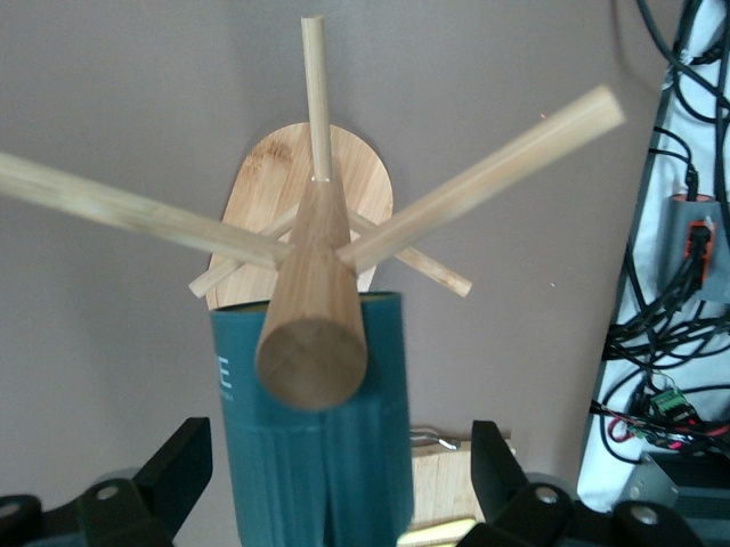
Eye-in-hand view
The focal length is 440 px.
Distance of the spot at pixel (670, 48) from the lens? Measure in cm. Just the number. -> 35.0
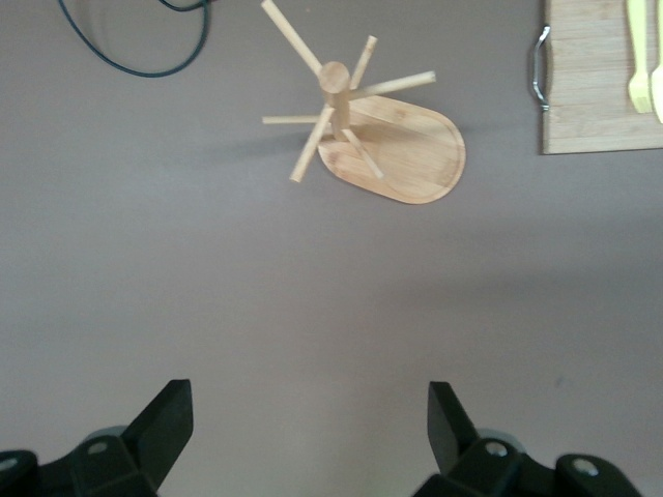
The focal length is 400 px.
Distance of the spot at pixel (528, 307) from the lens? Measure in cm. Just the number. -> 62.4
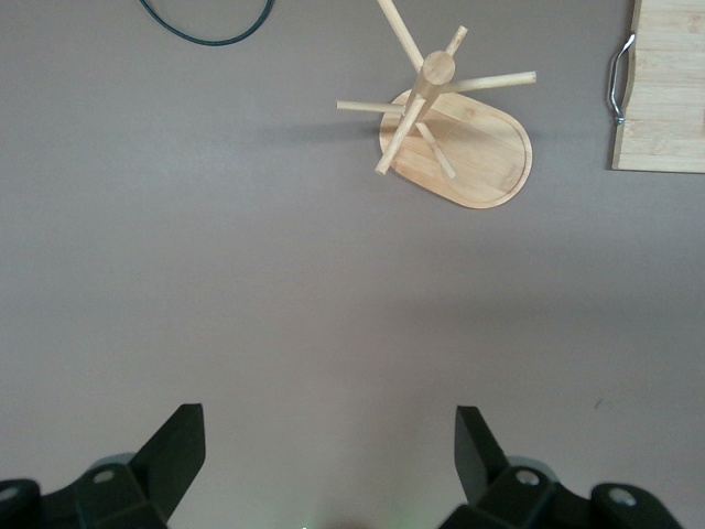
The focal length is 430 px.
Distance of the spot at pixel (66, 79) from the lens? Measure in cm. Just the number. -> 59.7
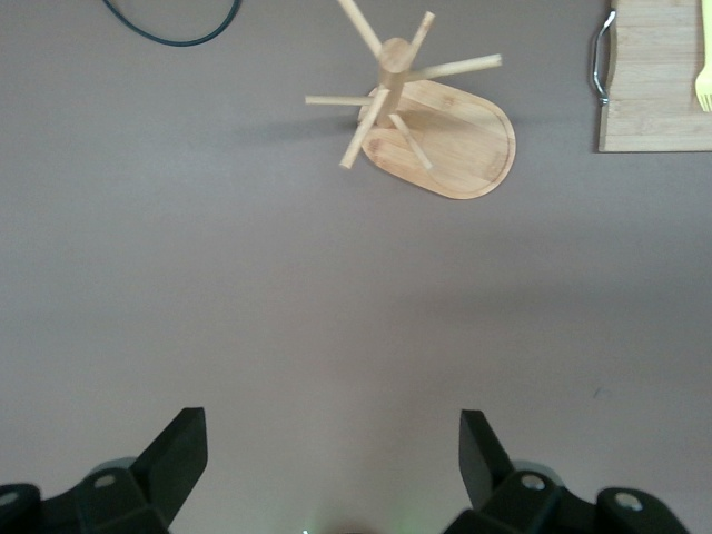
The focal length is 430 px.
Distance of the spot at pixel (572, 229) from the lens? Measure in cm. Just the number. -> 61.4
